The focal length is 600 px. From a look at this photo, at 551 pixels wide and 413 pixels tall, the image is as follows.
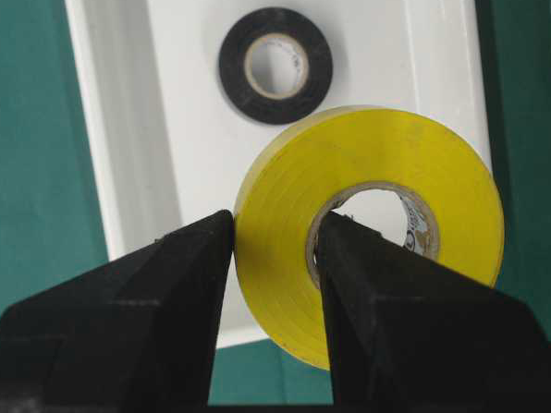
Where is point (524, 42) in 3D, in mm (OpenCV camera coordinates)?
(163, -107, 392)

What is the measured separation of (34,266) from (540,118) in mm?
331

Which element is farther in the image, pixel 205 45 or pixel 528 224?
pixel 528 224

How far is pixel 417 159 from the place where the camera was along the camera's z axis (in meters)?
0.141

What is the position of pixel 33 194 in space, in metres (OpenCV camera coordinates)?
(-0.137, -0.007, 0.340)

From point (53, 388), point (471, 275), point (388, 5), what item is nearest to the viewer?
point (53, 388)

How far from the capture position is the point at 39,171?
34.0 cm

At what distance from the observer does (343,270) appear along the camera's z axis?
114 millimetres

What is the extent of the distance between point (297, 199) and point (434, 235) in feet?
0.118

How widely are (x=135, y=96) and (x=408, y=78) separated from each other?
0.168 meters

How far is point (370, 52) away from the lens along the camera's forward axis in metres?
0.371

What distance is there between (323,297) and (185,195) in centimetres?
22.5

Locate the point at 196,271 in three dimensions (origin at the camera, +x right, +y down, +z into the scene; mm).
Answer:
(-15, 12, 113)

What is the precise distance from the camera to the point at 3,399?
78mm

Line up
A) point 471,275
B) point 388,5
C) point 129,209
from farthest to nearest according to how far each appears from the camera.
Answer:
point 388,5 → point 129,209 → point 471,275

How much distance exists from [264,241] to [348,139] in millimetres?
31

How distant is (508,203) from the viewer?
398mm

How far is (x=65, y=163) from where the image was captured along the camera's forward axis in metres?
0.342

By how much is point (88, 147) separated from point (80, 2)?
0.270ft

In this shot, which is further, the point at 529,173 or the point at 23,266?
the point at 529,173

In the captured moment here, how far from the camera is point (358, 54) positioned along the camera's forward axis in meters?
0.370

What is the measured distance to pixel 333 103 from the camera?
0.369 meters

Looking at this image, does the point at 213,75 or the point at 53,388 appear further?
the point at 213,75
